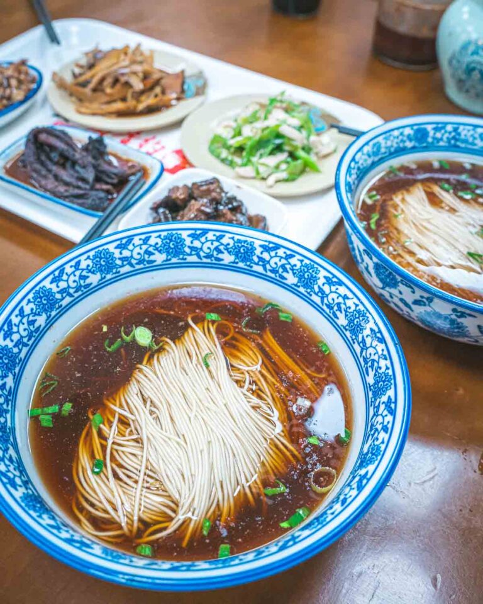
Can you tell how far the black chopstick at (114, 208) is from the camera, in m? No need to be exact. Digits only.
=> 0.57
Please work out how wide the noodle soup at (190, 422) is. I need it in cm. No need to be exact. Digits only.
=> 16
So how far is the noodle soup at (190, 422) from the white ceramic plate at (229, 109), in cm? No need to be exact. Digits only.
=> 35
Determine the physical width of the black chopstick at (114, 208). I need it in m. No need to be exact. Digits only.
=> 0.01
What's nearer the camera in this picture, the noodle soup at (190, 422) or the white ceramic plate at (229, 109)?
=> noodle soup
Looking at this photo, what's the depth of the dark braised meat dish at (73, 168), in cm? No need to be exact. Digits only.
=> 61
